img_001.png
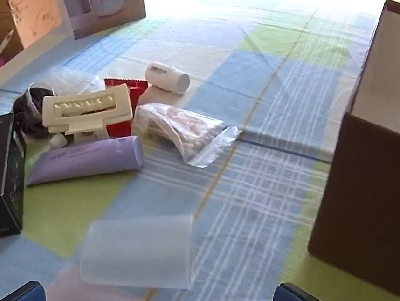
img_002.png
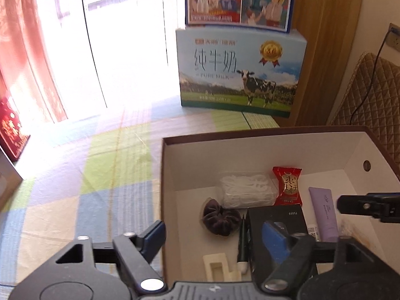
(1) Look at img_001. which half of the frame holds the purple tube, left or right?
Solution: left
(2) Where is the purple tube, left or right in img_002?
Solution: right
